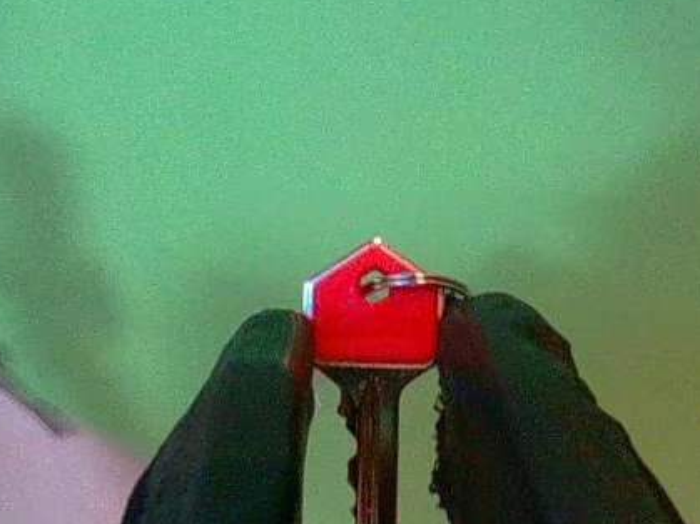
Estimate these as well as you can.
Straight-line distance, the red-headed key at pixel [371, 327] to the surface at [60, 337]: 10 inches.
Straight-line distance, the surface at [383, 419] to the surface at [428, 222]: 3 inches.
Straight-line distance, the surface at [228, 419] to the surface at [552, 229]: 4 inches.
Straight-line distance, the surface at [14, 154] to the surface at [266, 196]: 5 inches.
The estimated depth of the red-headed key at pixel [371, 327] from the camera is 4 inches.
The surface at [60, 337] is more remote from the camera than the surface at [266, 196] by 4 inches.
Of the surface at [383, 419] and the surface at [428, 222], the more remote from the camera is the surface at [428, 222].
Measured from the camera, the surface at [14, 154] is 10 inches away.
